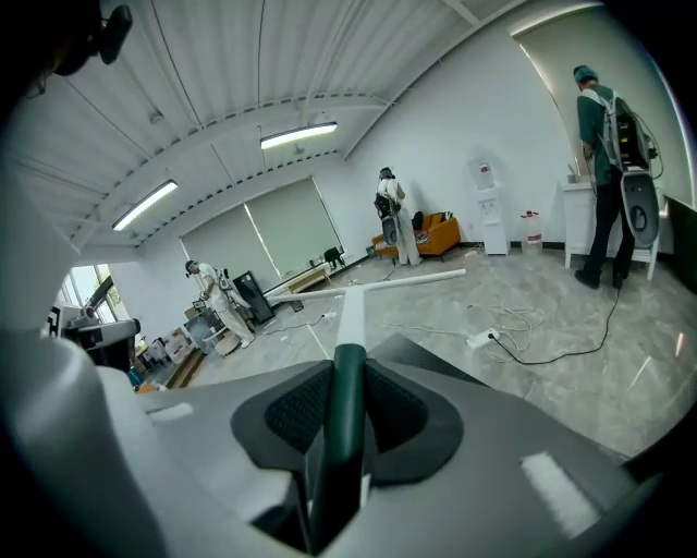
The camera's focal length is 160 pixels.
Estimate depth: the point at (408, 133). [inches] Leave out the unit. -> 89.8
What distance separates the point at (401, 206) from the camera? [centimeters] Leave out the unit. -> 240.8
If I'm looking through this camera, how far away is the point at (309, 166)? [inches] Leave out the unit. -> 149.0
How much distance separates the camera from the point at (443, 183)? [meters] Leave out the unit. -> 2.336
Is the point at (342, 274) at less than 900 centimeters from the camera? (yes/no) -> Yes
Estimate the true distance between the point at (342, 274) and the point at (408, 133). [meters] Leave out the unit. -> 3.437
